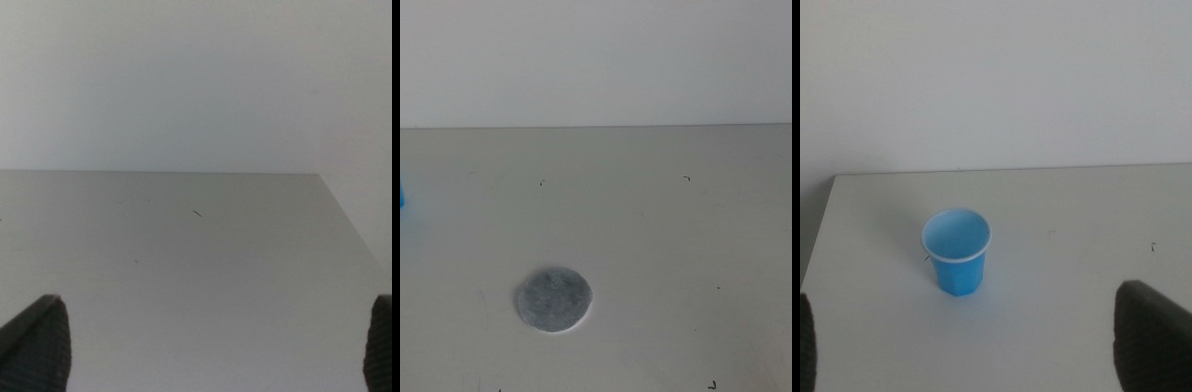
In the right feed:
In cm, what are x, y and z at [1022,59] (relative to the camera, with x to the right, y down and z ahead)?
(3.0, -15.4, 55.9)

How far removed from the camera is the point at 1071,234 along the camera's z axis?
589 millimetres

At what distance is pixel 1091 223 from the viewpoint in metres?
0.60

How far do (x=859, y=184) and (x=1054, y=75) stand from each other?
300 mm

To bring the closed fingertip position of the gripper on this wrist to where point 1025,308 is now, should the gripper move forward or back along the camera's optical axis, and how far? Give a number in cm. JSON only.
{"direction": "forward", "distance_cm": 39.5}

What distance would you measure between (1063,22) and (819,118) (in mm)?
317

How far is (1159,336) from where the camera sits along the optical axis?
0.10 m

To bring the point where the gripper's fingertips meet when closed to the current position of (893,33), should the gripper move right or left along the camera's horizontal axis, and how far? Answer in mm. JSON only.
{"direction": "left", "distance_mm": 107}

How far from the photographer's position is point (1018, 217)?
2.014ft

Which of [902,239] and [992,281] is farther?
[902,239]

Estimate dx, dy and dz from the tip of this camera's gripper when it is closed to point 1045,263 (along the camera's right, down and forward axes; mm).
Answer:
(60, 47, 438)

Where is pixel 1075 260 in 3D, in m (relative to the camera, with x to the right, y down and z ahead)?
(0.089, 0.073, 0.560)

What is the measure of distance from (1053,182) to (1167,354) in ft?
1.86

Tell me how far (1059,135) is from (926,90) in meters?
0.18

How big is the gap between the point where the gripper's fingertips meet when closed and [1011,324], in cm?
39.5

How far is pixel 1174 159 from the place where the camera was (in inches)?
26.46

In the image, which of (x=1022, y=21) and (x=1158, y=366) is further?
(x=1022, y=21)

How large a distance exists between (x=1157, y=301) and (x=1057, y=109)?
52.3 cm

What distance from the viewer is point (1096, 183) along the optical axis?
2.146 ft

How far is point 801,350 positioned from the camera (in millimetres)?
103

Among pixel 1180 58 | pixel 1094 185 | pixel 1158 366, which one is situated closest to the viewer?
pixel 1158 366

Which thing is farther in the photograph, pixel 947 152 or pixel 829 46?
pixel 947 152

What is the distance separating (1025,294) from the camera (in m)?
0.53

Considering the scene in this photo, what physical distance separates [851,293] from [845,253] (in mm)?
63

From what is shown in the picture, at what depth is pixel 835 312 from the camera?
516 millimetres

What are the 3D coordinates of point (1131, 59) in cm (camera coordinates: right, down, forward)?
(15.0, -15.2, 56.4)

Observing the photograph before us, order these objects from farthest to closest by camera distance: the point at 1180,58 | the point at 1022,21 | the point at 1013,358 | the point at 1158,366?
the point at 1180,58 > the point at 1022,21 > the point at 1013,358 > the point at 1158,366
